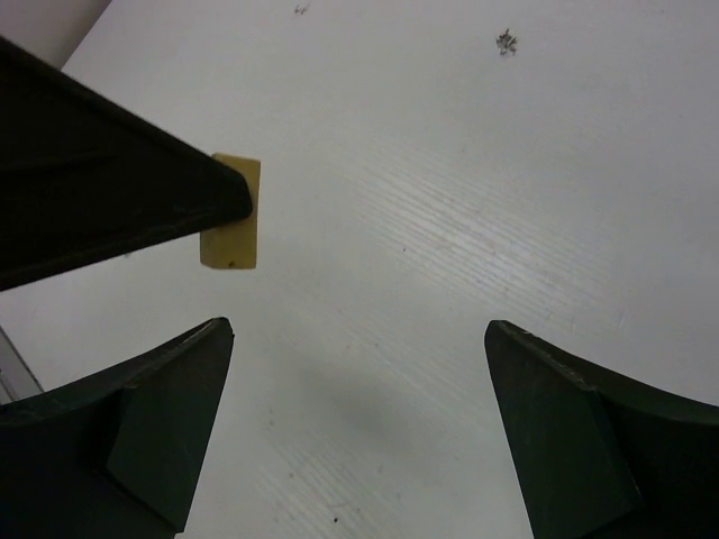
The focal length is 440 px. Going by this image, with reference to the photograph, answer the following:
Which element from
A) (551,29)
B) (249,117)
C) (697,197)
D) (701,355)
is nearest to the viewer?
(701,355)

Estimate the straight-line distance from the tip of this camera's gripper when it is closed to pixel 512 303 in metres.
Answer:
0.148

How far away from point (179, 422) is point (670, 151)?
11.51 inches

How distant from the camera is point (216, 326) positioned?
0.137 metres

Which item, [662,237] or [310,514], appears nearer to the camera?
[662,237]

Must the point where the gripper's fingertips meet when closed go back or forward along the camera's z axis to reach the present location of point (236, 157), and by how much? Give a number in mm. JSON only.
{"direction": "back", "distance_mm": 21}

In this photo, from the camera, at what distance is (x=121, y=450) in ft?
0.269

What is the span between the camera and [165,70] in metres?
0.454

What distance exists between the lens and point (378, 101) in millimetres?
343

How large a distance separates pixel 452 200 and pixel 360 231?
67mm

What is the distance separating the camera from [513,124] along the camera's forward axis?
11.70 inches

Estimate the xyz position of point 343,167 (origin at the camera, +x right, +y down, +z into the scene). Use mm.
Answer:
(-9, -76, 336)

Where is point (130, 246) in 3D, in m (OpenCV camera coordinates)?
(-0.056, -0.005, 0.110)

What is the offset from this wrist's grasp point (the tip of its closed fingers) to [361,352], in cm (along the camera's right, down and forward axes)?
(0.4, 3.4, 13.8)

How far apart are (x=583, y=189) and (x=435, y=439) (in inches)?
6.88

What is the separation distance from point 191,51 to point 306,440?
395 millimetres

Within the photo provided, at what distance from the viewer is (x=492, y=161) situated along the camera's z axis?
0.295 meters

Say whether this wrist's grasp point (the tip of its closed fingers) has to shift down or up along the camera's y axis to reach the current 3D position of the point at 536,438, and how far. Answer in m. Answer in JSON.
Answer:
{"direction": "down", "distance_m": 0.020}

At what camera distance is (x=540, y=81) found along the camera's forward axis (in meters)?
0.299

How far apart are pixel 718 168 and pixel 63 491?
1.044 ft

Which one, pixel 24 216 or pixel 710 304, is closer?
pixel 24 216

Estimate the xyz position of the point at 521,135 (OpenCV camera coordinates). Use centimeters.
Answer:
(11.0, -8.8, 29.3)

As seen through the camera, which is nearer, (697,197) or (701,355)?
(701,355)

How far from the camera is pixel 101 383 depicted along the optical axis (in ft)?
0.294

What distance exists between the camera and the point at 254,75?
403 millimetres

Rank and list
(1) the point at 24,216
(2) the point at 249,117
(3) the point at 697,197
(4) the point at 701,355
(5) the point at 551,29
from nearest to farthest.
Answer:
1. (1) the point at 24,216
2. (4) the point at 701,355
3. (3) the point at 697,197
4. (5) the point at 551,29
5. (2) the point at 249,117
